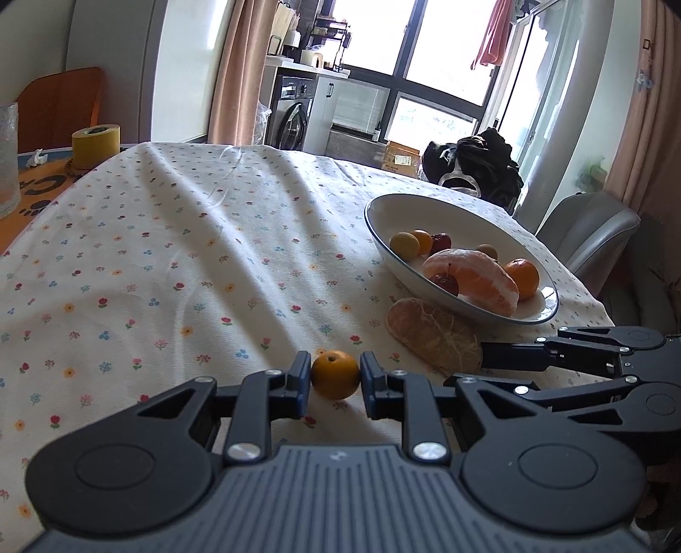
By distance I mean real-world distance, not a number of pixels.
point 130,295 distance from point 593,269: 117.2 centimetres.
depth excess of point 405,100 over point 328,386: 234.4 centimetres.
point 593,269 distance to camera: 79.9 centimetres.
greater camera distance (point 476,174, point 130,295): Point 476,174.
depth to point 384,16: 206.6 centimetres.
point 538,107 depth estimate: 121.1 centimetres.
